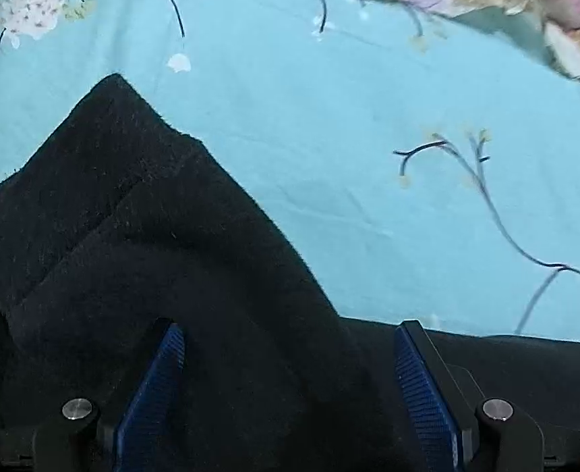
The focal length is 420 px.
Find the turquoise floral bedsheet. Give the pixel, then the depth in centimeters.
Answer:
(363,116), 19.4 centimeters

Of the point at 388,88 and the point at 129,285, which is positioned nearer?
the point at 129,285

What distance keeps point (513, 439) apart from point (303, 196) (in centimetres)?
13.7

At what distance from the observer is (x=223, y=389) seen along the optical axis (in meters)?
0.125

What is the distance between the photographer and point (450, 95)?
0.202 meters

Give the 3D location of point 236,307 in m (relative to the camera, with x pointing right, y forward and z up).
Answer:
(-0.016, 0.122, -0.021)

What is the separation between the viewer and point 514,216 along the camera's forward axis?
19.4 cm

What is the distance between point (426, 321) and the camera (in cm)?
17.8

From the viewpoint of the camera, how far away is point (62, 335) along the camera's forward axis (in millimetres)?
114

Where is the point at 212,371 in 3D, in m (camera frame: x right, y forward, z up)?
(-0.024, 0.124, -0.042)

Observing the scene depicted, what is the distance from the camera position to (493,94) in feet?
0.672

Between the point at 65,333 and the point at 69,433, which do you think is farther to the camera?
the point at 65,333

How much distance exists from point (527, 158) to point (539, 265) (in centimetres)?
5.9

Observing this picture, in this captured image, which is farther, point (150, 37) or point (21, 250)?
point (150, 37)

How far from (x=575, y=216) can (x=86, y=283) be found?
241mm

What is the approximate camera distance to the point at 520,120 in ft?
0.671

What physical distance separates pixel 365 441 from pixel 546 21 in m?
0.277

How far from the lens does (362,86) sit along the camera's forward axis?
197mm
